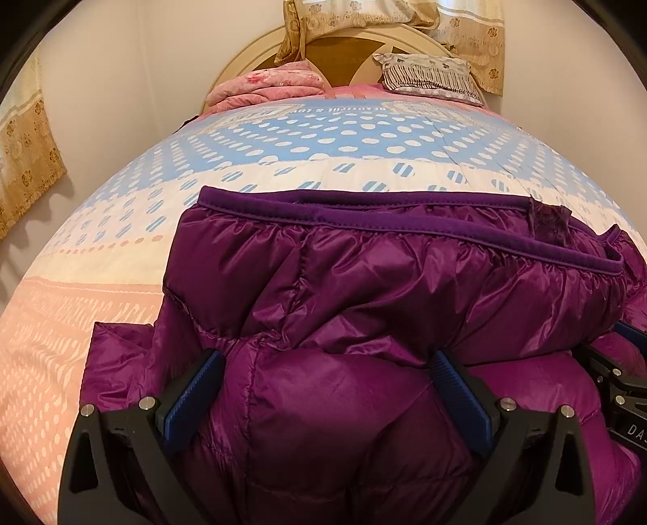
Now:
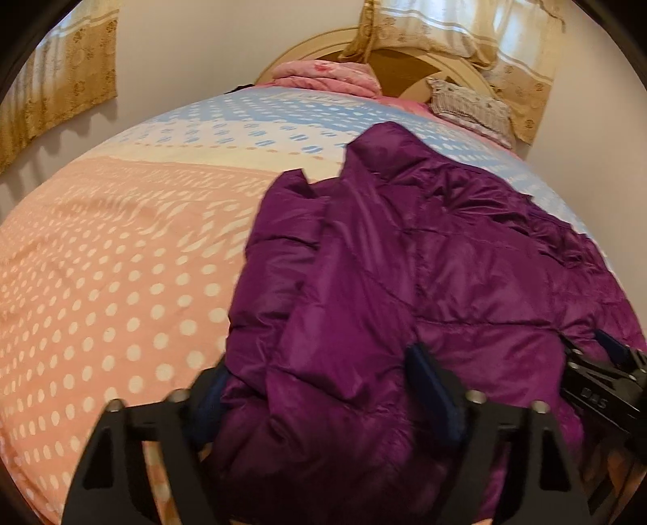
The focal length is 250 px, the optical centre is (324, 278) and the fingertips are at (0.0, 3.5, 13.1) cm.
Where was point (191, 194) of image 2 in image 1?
[78, 347]
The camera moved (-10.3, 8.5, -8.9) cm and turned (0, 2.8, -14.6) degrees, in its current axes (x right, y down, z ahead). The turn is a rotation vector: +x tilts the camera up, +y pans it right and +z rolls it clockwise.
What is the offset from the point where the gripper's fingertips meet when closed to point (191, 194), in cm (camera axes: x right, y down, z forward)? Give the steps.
Match in image 1: (78, 347)
Lens distortion: too large to triangulate
Estimated depth: about 21.2 cm
Right of the camera: about -13.2 cm
Down from the camera: about -8.3 cm
Offset = (right, down, depth) - fingertips = (-13.2, -8.3, 21.2) - (0.0, 3.5, 13.1) = (-13.2, -11.8, 8.1) cm
Would closing now pinch that exact spot? no
